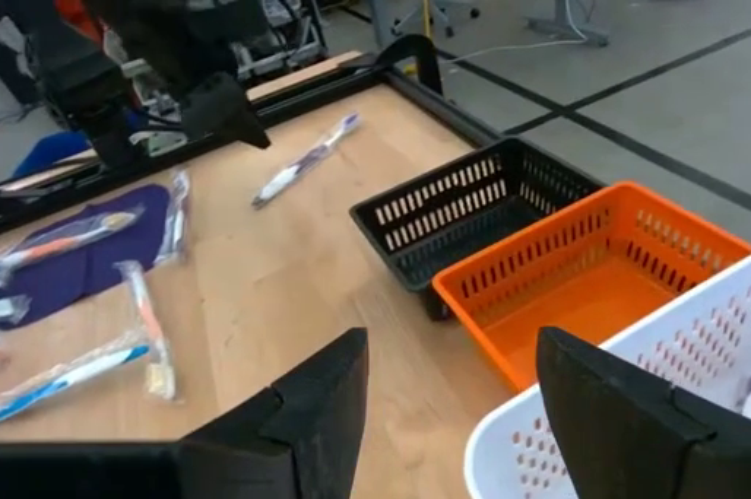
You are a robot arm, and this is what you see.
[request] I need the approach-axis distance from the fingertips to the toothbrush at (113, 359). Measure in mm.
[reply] 213 mm
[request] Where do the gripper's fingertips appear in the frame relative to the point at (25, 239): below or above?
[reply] below
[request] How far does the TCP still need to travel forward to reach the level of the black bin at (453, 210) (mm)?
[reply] 293 mm
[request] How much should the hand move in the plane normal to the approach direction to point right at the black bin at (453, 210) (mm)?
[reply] right: 29 mm, down: 41 mm
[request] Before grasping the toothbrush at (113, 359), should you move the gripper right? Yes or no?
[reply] no
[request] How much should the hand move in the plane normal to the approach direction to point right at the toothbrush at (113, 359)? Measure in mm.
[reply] left: 232 mm, down: 136 mm
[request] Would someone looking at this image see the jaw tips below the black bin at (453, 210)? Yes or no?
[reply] yes
